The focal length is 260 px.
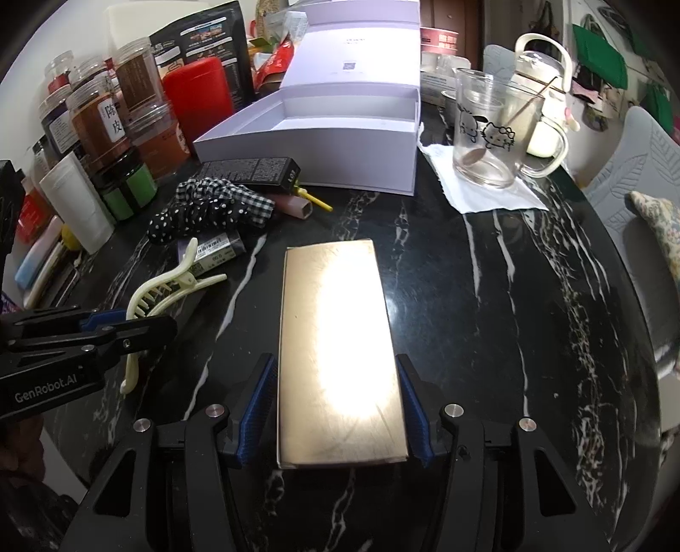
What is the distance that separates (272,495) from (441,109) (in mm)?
572

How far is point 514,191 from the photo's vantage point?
0.204 metres

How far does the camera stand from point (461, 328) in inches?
5.29

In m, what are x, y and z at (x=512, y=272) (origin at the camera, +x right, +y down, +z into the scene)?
(0.125, -0.012, 0.152)

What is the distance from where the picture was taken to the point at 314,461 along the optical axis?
7.5 centimetres

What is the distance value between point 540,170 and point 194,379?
1.082 feet

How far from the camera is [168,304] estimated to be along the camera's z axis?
14.6 centimetres

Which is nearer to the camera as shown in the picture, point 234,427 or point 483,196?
point 234,427

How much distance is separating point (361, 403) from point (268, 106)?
0.405 m

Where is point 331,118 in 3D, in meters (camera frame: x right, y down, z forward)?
(-0.004, -0.263, 0.339)

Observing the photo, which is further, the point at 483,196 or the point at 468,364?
the point at 483,196

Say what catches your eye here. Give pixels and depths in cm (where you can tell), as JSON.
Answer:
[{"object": "gold box", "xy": [335, 340], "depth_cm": 9.9}, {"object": "red canister", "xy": [200, 98], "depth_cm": 26.3}, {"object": "glass mug", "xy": [488, 135]}, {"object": "teapot", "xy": [544, 76]}]

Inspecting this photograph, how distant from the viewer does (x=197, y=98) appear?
26.2 centimetres

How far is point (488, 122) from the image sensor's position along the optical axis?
0.156 metres

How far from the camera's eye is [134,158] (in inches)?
8.51

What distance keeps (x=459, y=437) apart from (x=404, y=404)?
0.030 m

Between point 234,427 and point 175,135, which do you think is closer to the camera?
point 234,427

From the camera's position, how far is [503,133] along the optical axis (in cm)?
15.6
